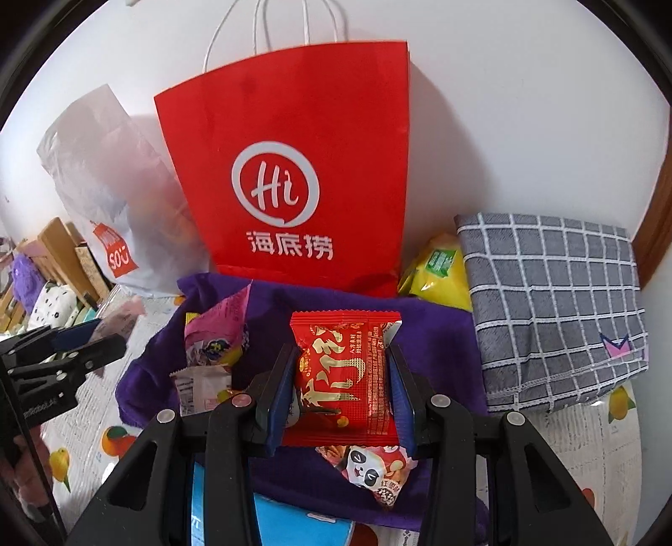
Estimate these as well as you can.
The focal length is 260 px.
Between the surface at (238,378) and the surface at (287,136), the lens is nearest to the surface at (287,136).
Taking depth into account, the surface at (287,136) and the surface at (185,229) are 7.9 in apart.
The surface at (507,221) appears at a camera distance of 10.2 in.
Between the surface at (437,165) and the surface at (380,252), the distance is 5.4 in.
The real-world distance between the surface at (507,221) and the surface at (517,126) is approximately 4.7 in.
